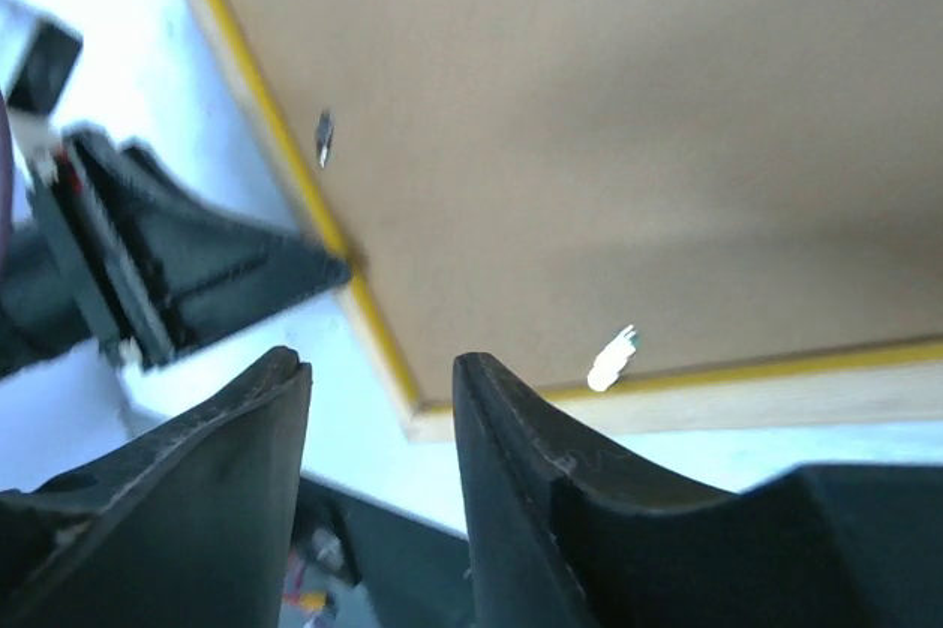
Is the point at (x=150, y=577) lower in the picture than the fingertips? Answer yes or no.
Yes
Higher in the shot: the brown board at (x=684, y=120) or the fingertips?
The brown board at (x=684, y=120)
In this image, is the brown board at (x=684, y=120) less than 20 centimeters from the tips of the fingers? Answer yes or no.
Yes
